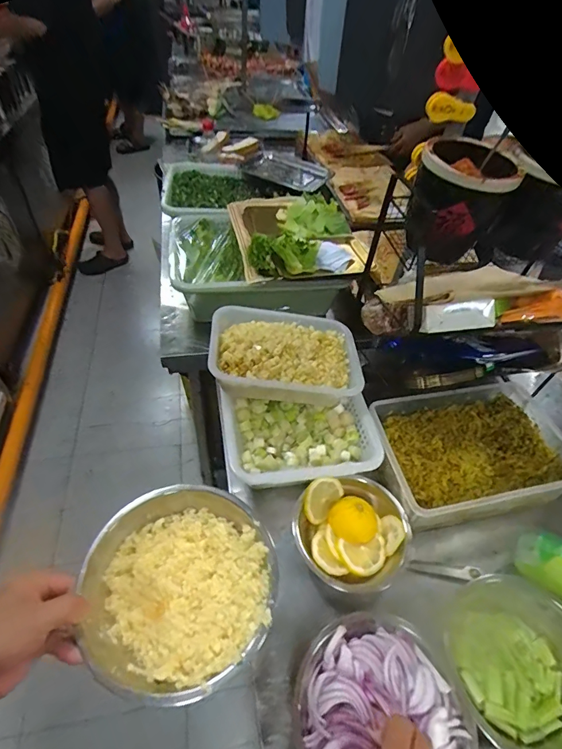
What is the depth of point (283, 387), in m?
0.654
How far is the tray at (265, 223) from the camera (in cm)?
90.7
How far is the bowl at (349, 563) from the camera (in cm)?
58.0
